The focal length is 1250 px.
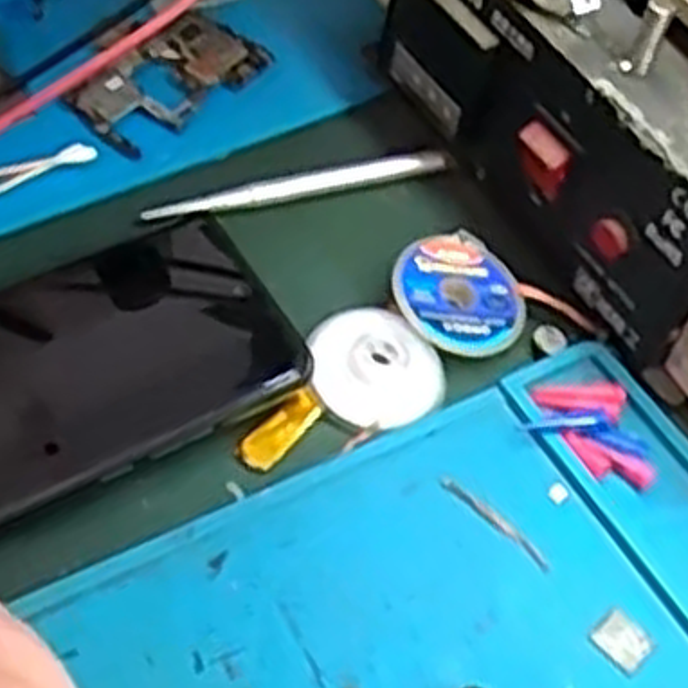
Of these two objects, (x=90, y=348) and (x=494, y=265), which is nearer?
(x=494, y=265)

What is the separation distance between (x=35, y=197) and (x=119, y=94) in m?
0.058

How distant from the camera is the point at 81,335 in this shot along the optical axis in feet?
2.294

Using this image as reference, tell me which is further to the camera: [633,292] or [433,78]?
[433,78]

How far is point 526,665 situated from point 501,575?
2.7cm

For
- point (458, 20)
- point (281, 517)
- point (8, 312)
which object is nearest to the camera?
point (281, 517)

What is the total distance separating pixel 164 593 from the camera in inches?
13.76

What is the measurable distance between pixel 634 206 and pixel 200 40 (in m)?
0.195

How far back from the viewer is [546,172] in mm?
400

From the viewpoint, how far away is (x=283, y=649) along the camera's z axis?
345 mm

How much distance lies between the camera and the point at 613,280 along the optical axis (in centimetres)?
39.5

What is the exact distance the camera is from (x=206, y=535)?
36.2cm

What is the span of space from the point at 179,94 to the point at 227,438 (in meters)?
0.151

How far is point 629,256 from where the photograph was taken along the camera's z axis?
38.7cm

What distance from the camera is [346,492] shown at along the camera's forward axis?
37.8 centimetres

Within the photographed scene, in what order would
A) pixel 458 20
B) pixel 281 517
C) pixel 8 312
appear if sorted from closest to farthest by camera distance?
pixel 281 517
pixel 458 20
pixel 8 312

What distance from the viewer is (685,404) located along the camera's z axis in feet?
1.326

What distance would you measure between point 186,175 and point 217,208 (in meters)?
0.022

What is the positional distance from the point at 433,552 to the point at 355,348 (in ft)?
0.226

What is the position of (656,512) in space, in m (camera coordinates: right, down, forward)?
(0.093, 0.049, 0.384)

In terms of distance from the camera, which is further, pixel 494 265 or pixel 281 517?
pixel 494 265

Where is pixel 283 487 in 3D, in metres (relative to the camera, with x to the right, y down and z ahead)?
(-0.018, 0.042, 0.377)

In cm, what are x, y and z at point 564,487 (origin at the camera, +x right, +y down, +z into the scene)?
(6.6, 4.2, 38.7)
